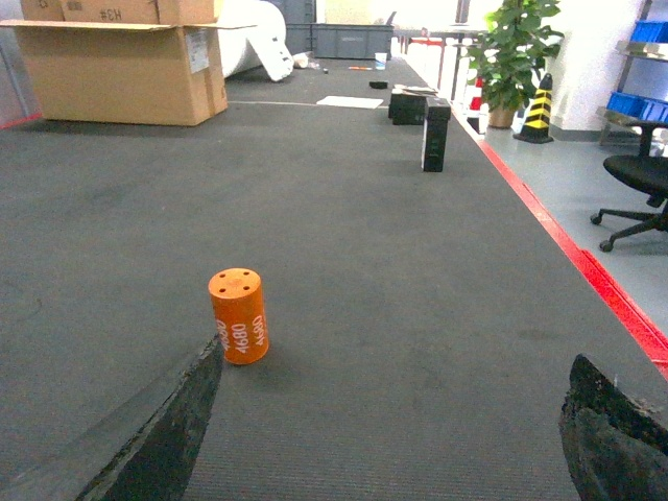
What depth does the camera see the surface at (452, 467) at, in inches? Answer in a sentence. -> The estimated depth of the surface at (452, 467) from the camera is 12.3in.
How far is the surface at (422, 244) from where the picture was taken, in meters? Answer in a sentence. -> Along the camera's viewing axis, the surface at (422, 244) is 0.606m out.
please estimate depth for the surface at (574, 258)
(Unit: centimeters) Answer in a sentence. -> The camera sees the surface at (574, 258) at a depth of 58.5cm.
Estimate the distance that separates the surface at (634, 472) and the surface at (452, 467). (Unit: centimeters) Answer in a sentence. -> Measured point to point, the surface at (634, 472) and the surface at (452, 467) are 26.9cm apart.
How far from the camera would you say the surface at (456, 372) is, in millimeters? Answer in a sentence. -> Looking through the camera, the surface at (456, 372) is about 392mm away.
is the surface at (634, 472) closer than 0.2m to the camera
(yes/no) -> yes
